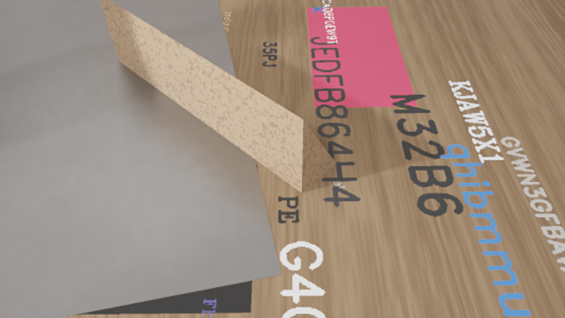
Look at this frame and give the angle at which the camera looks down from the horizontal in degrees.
46 degrees

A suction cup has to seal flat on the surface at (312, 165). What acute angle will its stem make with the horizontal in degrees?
0 degrees

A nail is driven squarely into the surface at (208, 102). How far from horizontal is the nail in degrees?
0 degrees

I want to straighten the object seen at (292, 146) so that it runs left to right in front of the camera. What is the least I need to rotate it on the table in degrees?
44 degrees

